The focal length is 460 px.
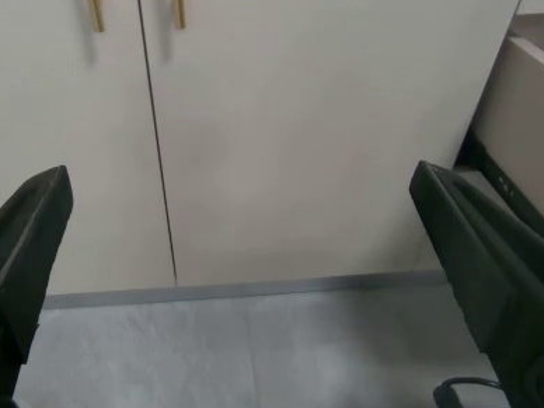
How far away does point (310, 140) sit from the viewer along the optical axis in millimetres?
591

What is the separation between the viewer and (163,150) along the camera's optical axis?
21.94 inches

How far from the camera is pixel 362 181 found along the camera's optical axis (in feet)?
2.147

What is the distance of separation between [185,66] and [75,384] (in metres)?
0.548

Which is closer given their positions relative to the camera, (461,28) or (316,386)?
(461,28)

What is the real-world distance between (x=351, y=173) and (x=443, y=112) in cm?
13.4

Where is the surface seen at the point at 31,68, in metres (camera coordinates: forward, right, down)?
(0.452, -0.254, -0.145)

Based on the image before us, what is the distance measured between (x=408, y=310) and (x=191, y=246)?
1.421 ft

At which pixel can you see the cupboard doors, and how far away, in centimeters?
(296,110), 55.5 centimeters

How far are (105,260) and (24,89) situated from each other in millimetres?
297

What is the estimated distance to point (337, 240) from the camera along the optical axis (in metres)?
0.732

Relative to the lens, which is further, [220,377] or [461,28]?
[220,377]

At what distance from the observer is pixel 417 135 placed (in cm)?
61.7

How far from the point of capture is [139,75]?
0.483 m

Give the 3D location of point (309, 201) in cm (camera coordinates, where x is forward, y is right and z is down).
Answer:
(66.5, 5.0, -0.4)

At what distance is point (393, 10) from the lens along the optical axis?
0.495 metres

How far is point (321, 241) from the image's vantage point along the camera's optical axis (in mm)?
730

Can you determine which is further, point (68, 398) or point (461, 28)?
point (68, 398)
